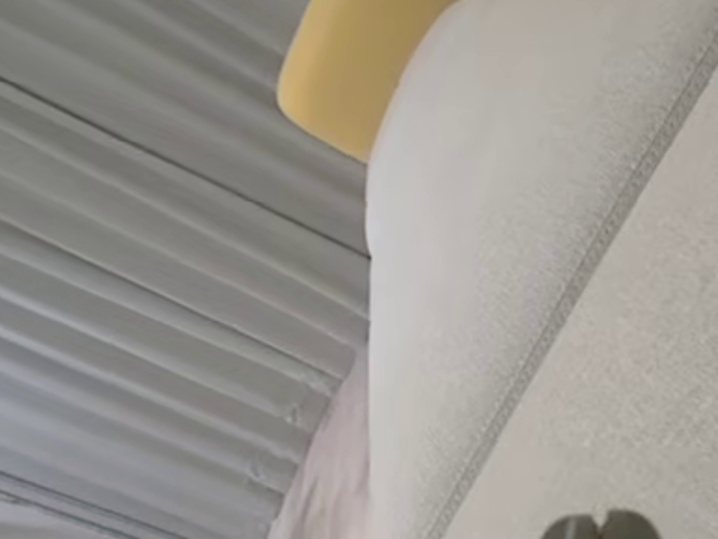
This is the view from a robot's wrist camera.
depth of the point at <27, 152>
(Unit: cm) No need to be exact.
389 cm.
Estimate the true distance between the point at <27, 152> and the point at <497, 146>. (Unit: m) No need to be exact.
3.32 m.
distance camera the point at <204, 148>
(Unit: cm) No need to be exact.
389 cm.
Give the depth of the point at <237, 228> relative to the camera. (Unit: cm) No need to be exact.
395 cm.
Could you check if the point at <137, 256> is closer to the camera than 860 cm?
Yep.
